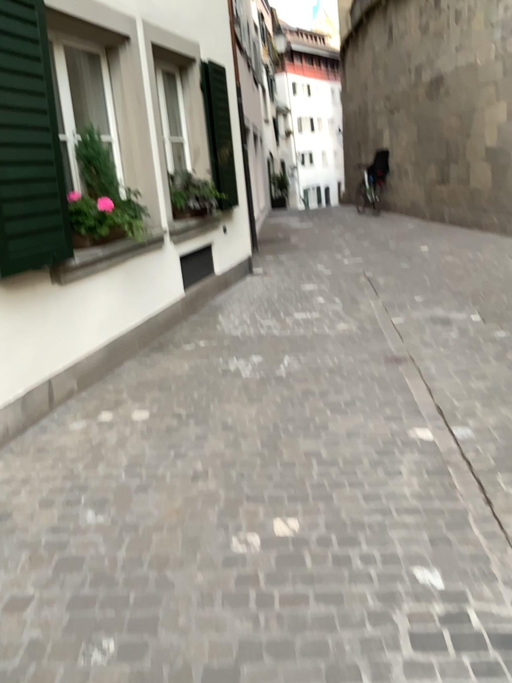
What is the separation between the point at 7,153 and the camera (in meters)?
3.39

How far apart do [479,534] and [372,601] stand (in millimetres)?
589

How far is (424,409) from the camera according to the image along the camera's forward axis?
12.3 feet

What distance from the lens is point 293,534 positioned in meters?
2.57

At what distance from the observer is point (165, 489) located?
2973 mm

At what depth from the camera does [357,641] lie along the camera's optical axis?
2.01 meters

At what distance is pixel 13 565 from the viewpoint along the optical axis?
2.46 metres

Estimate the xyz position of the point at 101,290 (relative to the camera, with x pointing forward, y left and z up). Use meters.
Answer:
(4.62, 1.09, 0.36)

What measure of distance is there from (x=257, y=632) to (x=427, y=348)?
3115mm

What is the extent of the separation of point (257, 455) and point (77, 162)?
2.61 metres

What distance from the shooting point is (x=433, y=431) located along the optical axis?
3.47 metres

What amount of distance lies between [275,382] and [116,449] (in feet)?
4.16

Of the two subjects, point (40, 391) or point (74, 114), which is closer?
point (40, 391)

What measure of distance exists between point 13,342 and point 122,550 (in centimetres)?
158

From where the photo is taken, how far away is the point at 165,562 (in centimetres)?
243

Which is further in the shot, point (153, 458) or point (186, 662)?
point (153, 458)

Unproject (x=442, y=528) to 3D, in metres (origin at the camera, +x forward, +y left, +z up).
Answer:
(2.58, -0.73, -0.73)

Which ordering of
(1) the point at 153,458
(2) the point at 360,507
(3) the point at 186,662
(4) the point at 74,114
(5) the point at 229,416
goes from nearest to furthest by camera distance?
1. (3) the point at 186,662
2. (2) the point at 360,507
3. (1) the point at 153,458
4. (5) the point at 229,416
5. (4) the point at 74,114

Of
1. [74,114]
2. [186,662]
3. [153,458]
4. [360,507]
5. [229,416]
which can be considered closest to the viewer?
[186,662]

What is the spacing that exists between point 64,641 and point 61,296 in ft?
8.06

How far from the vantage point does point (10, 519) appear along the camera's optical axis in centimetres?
277

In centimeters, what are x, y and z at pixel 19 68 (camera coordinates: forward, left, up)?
(346, 126, 145)

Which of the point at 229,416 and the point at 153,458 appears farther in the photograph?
the point at 229,416
